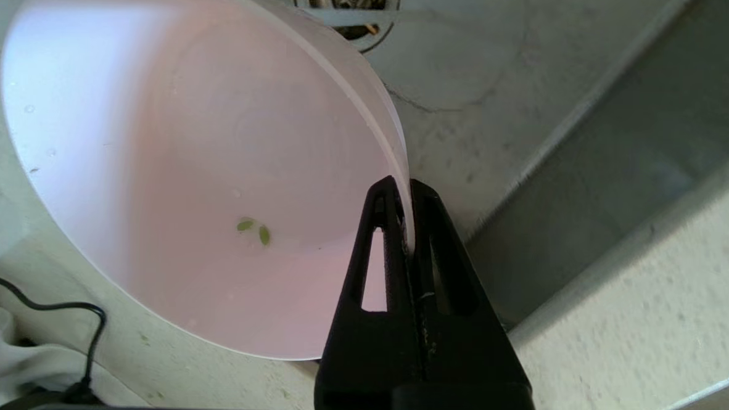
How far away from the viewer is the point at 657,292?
219 millimetres

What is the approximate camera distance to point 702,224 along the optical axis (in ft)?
0.639

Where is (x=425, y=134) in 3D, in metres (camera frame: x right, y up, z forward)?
(0.070, 0.080, 0.455)

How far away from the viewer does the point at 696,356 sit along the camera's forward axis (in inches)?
8.75

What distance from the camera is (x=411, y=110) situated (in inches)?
17.78

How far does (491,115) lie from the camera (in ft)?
1.380

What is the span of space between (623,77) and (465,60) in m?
0.145

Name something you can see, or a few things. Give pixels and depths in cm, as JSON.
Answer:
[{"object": "near-empty bowl", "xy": [203, 171], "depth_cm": 20.2}]

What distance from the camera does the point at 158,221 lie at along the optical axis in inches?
7.71

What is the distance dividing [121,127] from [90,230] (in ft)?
0.159

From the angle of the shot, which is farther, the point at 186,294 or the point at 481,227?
the point at 481,227

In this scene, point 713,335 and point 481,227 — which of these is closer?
point 713,335

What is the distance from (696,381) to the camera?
8.98 inches

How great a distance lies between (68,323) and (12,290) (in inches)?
2.87

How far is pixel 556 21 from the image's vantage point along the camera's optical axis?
368mm

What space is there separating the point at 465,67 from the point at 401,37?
0.248ft

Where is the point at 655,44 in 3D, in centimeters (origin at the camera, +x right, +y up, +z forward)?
(24.9, 13.7, 33.7)
